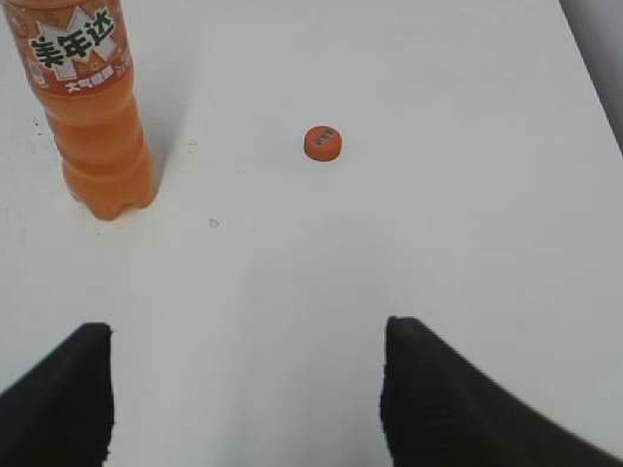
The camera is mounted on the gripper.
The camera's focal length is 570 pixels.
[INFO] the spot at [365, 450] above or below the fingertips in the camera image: below
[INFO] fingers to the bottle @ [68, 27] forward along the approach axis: 0.215 m
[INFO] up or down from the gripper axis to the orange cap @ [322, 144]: down
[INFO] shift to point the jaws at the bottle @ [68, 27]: 0.088 m to the left and 0.053 m up
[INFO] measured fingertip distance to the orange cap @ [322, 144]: 0.352 m
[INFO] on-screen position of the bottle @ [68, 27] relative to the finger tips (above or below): above
